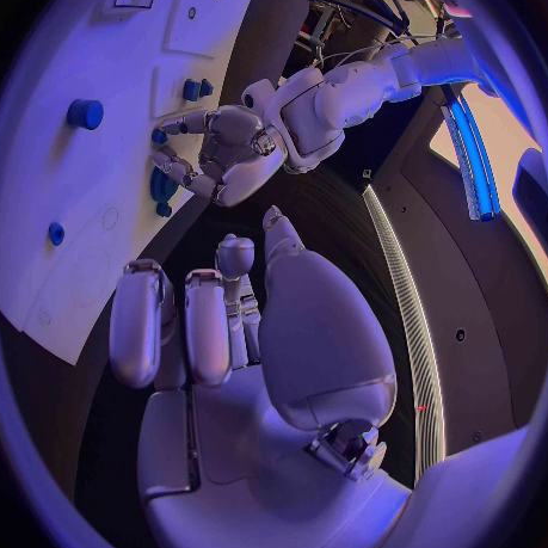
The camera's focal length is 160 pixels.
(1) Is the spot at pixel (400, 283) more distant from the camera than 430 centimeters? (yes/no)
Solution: No.
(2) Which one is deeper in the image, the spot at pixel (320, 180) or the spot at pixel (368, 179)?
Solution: I'd go with the spot at pixel (368, 179).
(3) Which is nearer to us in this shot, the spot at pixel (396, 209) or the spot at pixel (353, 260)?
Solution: The spot at pixel (353, 260), it seems.
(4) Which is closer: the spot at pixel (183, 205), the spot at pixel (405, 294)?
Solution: The spot at pixel (183, 205) is in front.
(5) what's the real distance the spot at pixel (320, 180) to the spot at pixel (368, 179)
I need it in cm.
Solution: Estimated: 161 centimeters.
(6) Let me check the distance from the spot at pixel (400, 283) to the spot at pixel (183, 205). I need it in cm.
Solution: My estimate is 248 centimeters.
